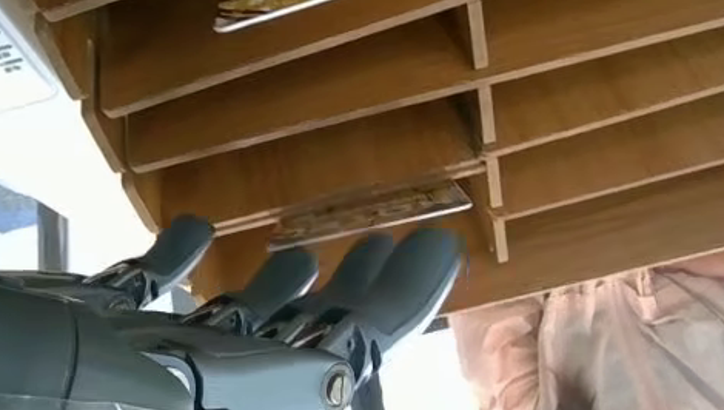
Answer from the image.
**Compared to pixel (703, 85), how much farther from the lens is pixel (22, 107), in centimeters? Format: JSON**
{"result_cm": 7.1}

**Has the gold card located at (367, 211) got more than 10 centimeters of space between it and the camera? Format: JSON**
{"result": true}

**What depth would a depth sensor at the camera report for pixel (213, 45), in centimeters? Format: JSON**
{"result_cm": 15.7}

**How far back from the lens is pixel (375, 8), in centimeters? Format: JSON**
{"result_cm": 15.2}

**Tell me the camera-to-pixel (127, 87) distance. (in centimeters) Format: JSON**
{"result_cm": 15.8}

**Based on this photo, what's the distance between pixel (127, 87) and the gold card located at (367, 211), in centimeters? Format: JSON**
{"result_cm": 7.3}

